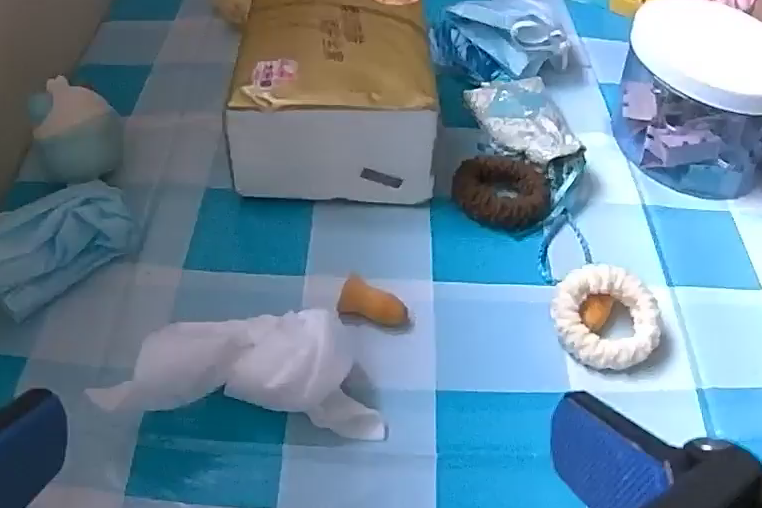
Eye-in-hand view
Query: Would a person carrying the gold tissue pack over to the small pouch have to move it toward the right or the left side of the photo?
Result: right
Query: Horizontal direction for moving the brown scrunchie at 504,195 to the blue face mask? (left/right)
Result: left
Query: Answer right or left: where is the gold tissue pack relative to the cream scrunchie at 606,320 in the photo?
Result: left
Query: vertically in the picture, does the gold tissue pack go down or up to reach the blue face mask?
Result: down
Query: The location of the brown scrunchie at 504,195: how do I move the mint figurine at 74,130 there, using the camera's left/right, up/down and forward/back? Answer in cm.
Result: 21.1cm to the right, 3.1cm down, 1.1cm forward
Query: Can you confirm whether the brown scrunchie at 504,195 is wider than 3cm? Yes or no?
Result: yes
